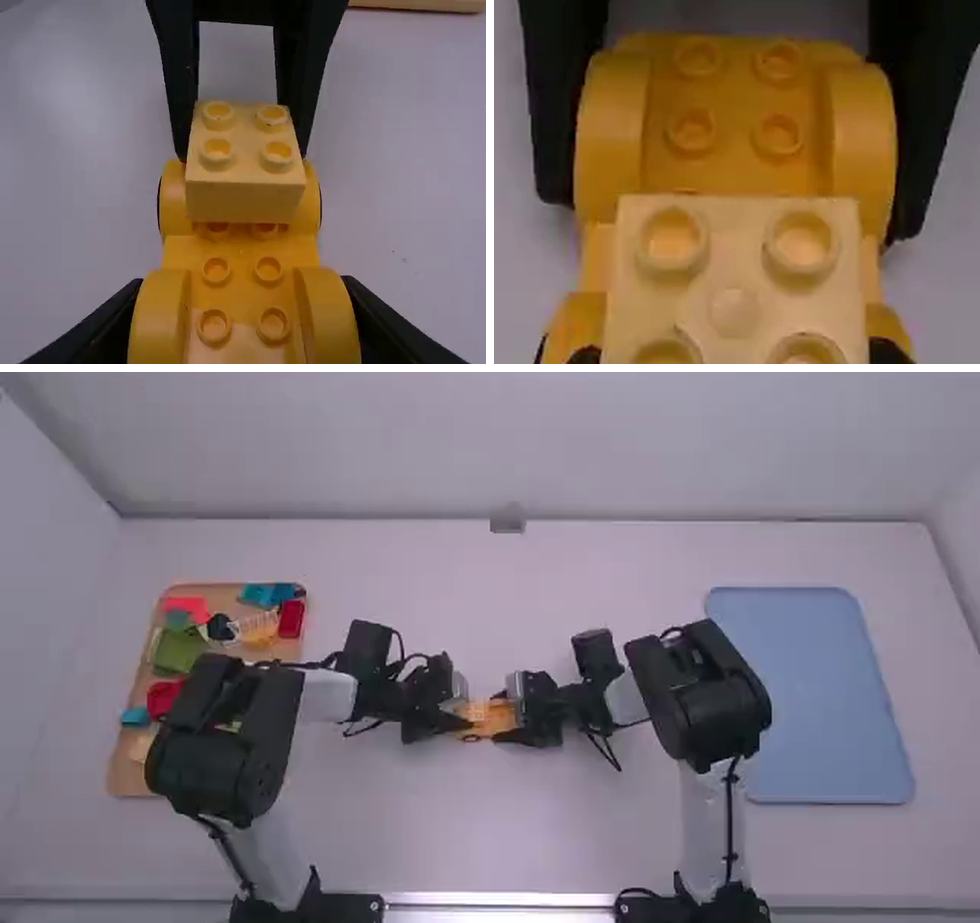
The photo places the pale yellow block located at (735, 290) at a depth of 89mm.
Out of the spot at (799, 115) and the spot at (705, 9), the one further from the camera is the spot at (705, 9).
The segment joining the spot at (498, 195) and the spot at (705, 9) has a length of 65mm.
